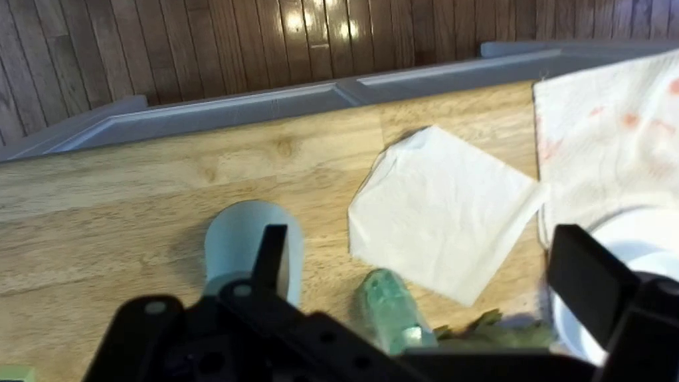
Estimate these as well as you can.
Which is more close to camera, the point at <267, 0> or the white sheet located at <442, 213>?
white sheet located at <442, 213>

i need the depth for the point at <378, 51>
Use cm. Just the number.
134.2

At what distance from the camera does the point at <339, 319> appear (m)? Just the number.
0.474

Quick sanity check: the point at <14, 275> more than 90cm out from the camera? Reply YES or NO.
NO.

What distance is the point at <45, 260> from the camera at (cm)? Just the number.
41.5

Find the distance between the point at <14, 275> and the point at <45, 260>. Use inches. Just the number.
1.2

